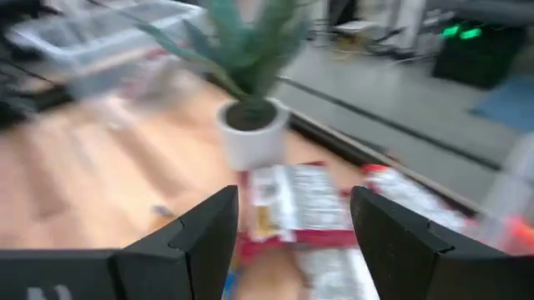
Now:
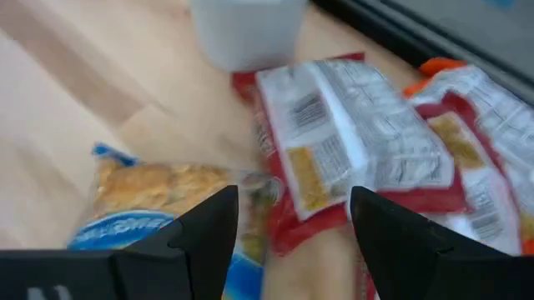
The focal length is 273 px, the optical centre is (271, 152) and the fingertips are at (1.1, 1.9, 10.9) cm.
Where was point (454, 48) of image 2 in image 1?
[381, 158]
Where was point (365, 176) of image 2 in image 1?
[293, 220]
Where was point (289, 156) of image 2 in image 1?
[256, 211]
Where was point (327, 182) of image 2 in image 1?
[272, 223]
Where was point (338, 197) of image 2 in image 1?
[277, 230]
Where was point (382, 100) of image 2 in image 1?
[315, 183]
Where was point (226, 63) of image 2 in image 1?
[238, 166]
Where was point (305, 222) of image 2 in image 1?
[258, 243]
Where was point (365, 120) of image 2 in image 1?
[300, 192]
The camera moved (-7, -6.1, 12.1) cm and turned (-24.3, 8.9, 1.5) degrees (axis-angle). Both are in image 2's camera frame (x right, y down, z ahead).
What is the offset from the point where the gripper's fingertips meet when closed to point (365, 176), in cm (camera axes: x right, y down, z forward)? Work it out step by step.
Same point in image 1: (293, 220)
Lens distortion: small
Corrected for the turn = (293, 220) rotated by (24.3, -8.9, -1.5) degrees = (250, 102)
Parallax in x = 250 - 365 = -115 px
Pixels from centre = 250 - 271 = -21 px
Depth = (focal length * move right - pixels from centre * move ahead) / parallax = (273 * (-7) - (-21) * 12.1) / (-115) = (-1911 - (-254.1)) / (-115) = -1656.9 / (-115) = 14.4 cm
Right of the camera = (x - centre x) * depth / focal length = (365 - 271) * 14.4 / 273 = 5.0 cm
Down from the camera = (y - centre y) * depth / focal length = (176 - 152) * 14.4 / 273 = 1.3 cm
From the fingertips = (right, down, depth) - fingertips = (5.0, 1.3, 14.4) - (1.1, 1.9, 10.9) = (3.9, -0.6, 3.5) cm
Between the fingers? no
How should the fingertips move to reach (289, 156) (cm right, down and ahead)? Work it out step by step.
Same point in image 1: (256, 211)
Lens distortion: small
Corrected for the turn = (256, 211) rotated by (24.3, -8.9, -1.5) degrees = (212, 94)
Parallax in x = 212 - 289 = -77 px
Pixels from centre = 212 - 271 = -59 px
Depth = (focal length * move right - pixels from centre * move ahead) / parallax = (273 * (-7) - (-59) * 12.1) / (-77) = (-1911 - (-713.9)) / (-77) = -1197.1 / (-77) = 15.5 cm
Right of the camera = (x - centre x) * depth / focal length = (289 - 271) * 15.5 / 273 = 1.0 cm
Down from the camera = (y - centre y) * depth / focal length = (156 - 152) * 15.5 / 273 = 0.2 cm
From the fingertips = (right, down, depth) - fingertips = (1.0, 0.2, 15.5) - (1.1, 1.9, 10.9) = (-0.1, -1.7, 4.6) cm
Between the fingers? no
